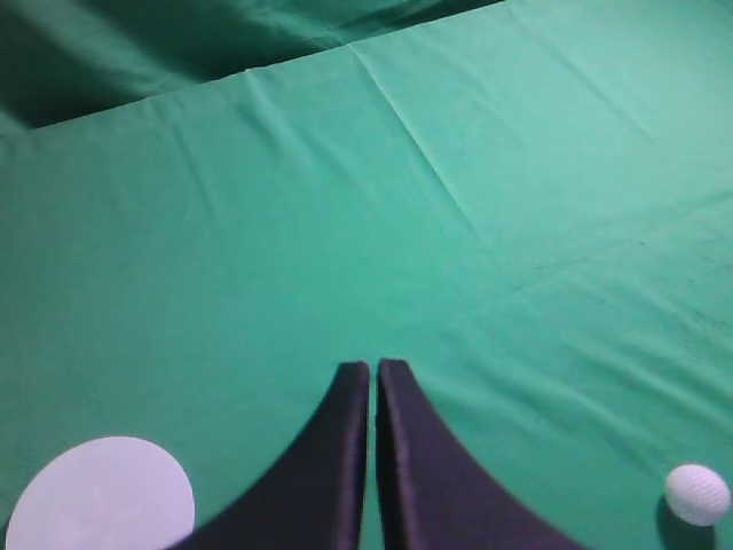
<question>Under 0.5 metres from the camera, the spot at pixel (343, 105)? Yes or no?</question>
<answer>No.</answer>
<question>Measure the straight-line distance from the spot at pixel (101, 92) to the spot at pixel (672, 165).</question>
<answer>61.3 centimetres.</answer>
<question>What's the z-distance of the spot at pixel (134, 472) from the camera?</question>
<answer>40.9 centimetres.</answer>
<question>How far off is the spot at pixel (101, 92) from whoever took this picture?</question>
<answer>62.4 centimetres.</answer>
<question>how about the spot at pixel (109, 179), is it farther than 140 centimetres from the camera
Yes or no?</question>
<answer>No.</answer>
